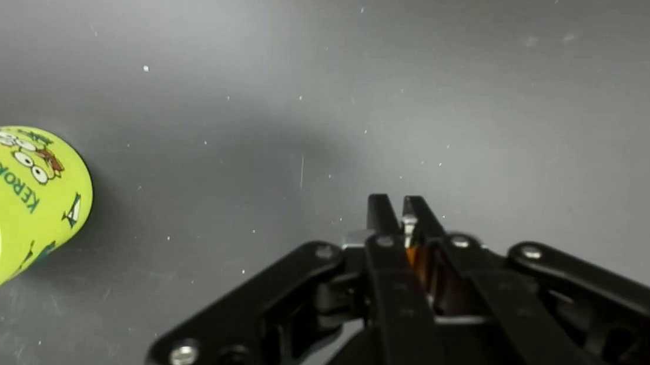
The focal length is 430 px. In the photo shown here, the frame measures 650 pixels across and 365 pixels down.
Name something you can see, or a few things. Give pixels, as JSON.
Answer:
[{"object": "stick", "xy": [411, 256]}]

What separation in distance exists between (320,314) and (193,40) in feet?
0.719

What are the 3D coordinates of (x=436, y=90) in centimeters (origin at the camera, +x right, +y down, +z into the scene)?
(7.8, -6.4, 29.9)

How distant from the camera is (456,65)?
0.296m

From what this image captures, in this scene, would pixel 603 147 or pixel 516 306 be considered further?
pixel 603 147

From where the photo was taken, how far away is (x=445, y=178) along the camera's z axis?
1.023 ft

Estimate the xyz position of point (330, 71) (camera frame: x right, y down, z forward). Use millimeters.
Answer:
(4, -75, 290)

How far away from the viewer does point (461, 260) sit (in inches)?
4.63

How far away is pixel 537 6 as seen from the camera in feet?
0.961

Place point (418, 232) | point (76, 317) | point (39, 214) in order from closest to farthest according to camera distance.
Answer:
1. point (418, 232)
2. point (39, 214)
3. point (76, 317)

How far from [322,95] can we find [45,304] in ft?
0.799

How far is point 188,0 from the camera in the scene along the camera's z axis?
0.273 meters

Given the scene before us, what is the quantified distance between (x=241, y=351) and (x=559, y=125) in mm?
300

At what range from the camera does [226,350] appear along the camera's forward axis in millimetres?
86

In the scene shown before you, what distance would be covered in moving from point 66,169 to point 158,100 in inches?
2.76

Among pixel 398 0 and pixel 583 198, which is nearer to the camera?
pixel 398 0

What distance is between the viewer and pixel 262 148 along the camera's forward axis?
296mm

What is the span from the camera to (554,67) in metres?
0.302
